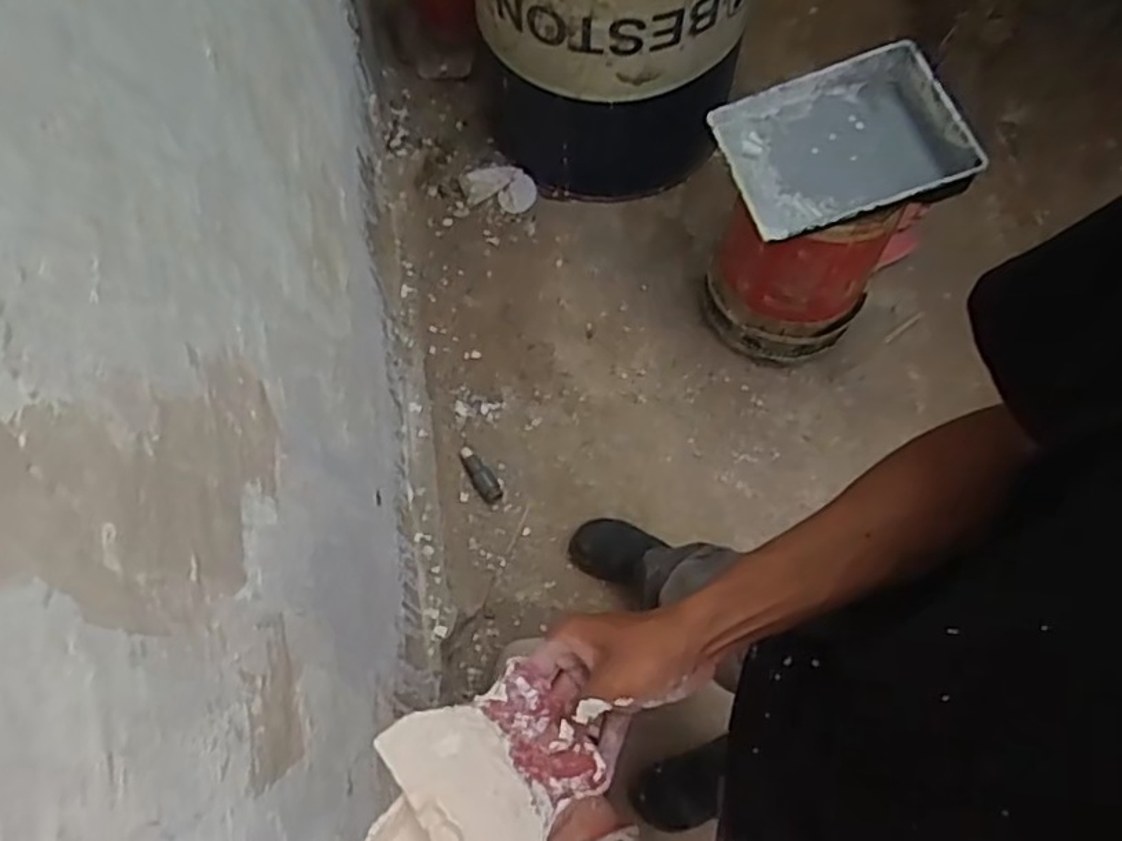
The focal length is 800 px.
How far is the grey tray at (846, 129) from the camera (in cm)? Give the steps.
Edges: (733, 182), (953, 99)
Real size ≈ 38.2 cm
Size in the image = √((953 − 733)² + (182 − 99)²) = 235 px
Depth = focal length × real size / size in the image = 800 × 38.2 / 235 = 130.0 cm
